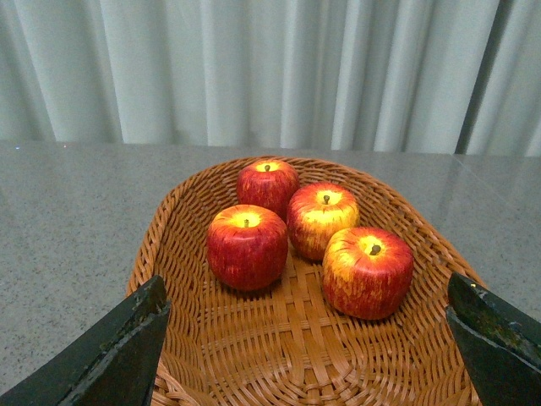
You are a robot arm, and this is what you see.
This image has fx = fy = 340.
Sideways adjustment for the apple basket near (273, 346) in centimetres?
0.6 centimetres left.

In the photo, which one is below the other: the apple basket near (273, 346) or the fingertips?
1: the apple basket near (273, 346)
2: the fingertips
1

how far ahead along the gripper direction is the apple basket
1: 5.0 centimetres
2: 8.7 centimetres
2

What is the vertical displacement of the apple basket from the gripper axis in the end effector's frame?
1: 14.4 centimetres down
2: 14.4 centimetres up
1

